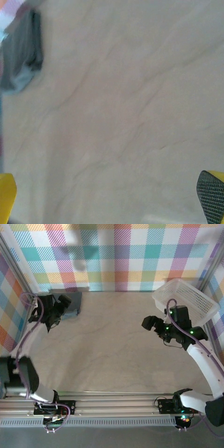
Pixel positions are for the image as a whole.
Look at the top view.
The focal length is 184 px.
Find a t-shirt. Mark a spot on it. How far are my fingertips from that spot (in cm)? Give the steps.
Where the fingertips would meet: pixel (106, 181), depth: about 9.3 cm
T-shirt: pixel (21, 51), depth: about 55.6 cm
Ahead = object depth - fingertip depth = 55.6 - 9.3 = 46.3 cm
Right of the fingertips: about -25.1 cm
Down from the fingertips: about -22.2 cm
Total distance = sqrt(ahead^2 + right^2 + down^2) = sqrt(46.3^2 + (-25.1)^2 + (-22.2)^2) = 57.2 cm
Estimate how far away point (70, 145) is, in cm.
45.9
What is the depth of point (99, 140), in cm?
39.9
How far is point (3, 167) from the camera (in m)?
0.71
